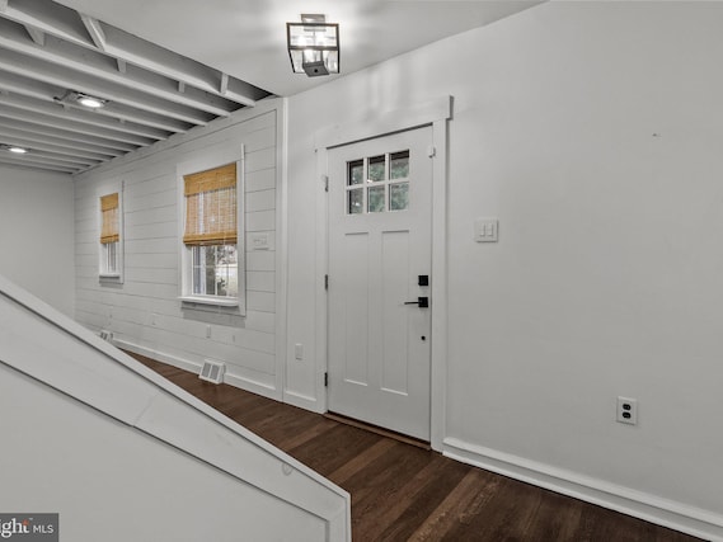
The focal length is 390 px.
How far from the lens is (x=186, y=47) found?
2.65 metres

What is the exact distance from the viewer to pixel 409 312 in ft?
8.78

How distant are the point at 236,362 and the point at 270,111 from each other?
7.95ft

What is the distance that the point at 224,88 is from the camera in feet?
10.6

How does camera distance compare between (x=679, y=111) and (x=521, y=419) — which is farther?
(x=521, y=419)

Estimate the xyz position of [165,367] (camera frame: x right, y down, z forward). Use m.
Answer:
(-2.27, 1.12, 4.60)

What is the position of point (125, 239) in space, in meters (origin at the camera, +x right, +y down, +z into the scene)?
(-3.17, -0.43, 5.34)

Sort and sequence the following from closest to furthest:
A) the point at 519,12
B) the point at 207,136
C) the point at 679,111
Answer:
the point at 679,111 → the point at 519,12 → the point at 207,136

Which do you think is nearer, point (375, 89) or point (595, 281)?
point (595, 281)

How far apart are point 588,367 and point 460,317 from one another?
2.46 feet

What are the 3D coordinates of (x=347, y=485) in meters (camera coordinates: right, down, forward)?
(-0.07, 1.20, 2.16)

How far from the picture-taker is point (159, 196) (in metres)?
4.78

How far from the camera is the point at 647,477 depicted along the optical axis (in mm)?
1843

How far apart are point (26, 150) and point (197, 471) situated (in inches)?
248

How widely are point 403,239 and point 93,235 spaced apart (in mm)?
5525

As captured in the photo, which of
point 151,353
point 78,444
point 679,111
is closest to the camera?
point 78,444

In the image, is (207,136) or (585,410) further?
(207,136)

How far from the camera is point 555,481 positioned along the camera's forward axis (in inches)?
81.5

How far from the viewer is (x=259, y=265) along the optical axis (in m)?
3.67

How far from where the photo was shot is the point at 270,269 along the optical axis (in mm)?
3582

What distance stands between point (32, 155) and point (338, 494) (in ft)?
21.4

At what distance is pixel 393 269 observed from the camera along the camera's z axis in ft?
9.00

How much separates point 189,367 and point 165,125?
2.65m
